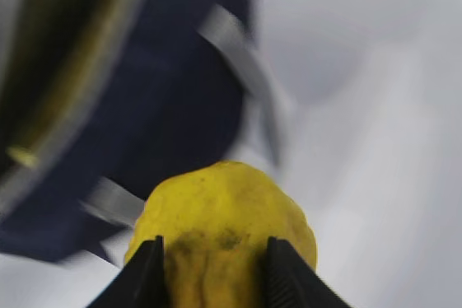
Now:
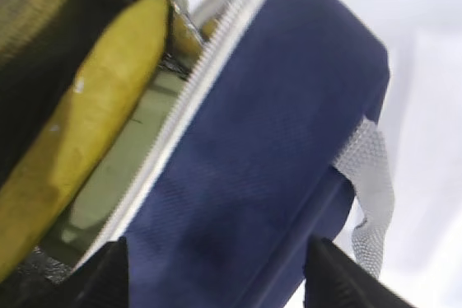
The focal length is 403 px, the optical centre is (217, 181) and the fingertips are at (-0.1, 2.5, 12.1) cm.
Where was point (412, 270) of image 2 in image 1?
[349, 210]
